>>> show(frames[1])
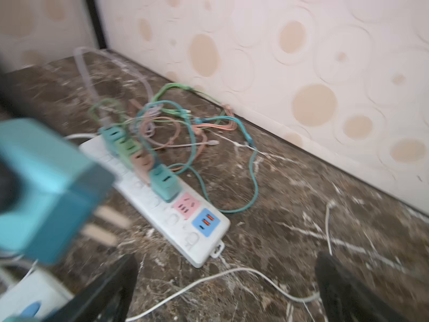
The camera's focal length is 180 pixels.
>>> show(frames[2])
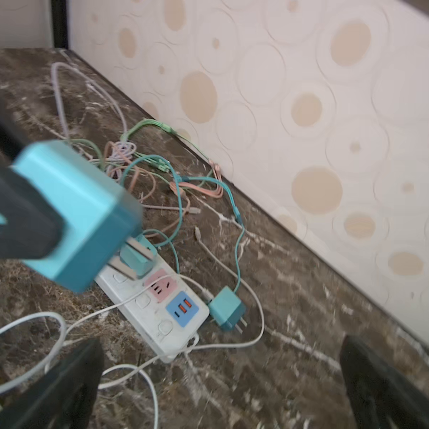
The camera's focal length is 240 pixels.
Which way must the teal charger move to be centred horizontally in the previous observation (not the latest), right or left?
right

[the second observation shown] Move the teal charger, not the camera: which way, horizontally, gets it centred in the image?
right

